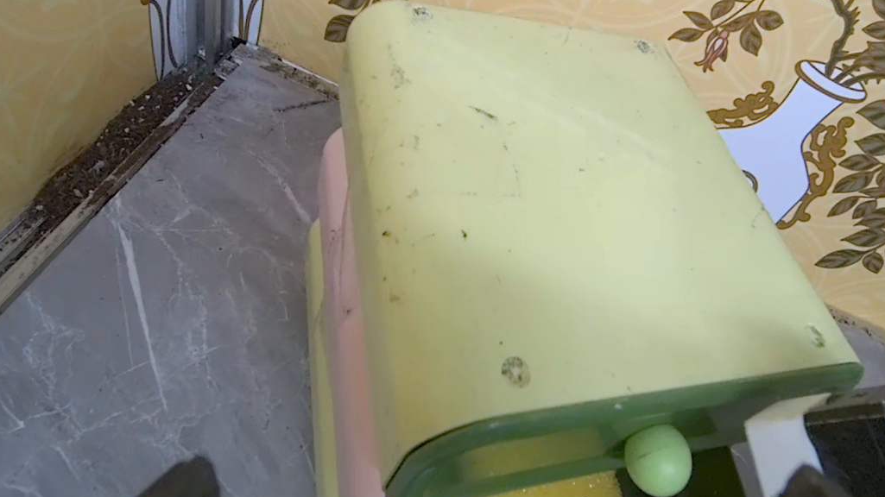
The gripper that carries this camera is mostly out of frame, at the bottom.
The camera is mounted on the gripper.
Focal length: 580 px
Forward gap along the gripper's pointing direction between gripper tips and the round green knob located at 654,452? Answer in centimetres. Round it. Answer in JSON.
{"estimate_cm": 8}
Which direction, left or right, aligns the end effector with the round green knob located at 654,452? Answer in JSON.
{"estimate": "right"}
